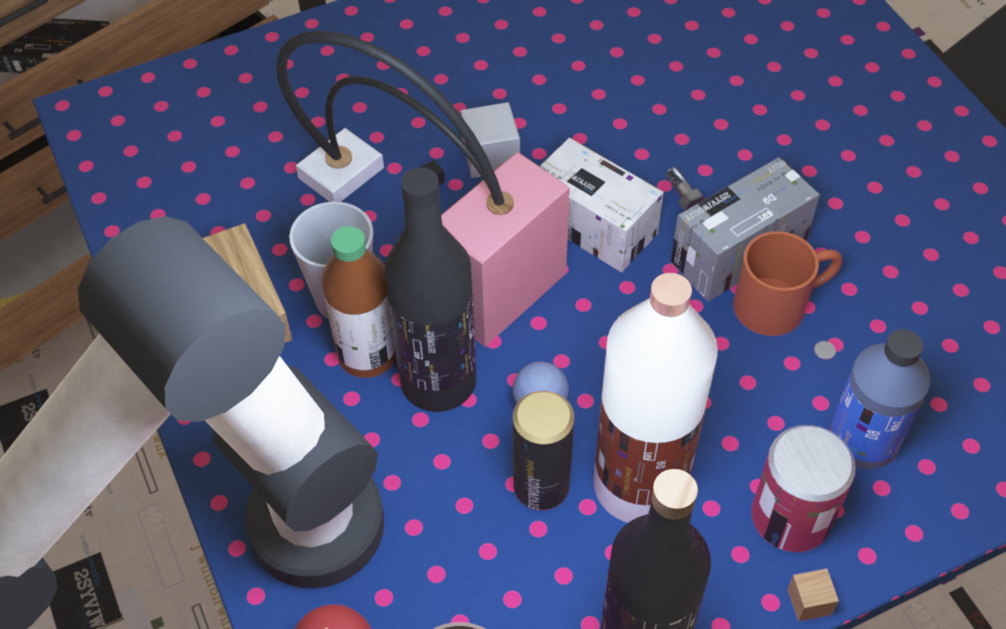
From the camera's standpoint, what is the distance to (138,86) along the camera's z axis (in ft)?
5.08

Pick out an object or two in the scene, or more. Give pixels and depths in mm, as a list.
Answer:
- bottle [882, 399]: 1159 mm
- box [605, 204]: 1349 mm

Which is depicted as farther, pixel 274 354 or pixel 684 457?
pixel 684 457

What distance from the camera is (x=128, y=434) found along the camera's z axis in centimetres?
91.7

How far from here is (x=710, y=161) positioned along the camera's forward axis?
4.837 ft

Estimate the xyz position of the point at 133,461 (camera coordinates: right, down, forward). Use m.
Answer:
(-0.632, 0.251, 2.263)

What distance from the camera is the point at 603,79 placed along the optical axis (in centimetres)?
154.8

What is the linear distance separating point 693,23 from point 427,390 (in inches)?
24.46

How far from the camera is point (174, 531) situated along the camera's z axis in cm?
218.8

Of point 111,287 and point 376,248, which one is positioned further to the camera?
point 376,248

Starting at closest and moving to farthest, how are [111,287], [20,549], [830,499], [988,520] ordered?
1. [111,287]
2. [20,549]
3. [830,499]
4. [988,520]

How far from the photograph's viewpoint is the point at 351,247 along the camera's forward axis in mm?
1177

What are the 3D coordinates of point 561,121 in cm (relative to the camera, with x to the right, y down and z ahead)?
(6.7, -22.0, 151.1)

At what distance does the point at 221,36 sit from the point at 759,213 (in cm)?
140.9

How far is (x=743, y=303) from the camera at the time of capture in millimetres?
1328

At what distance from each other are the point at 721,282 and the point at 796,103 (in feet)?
0.97

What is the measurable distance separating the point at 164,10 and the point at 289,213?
844 mm

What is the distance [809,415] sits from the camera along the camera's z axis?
50.69 inches
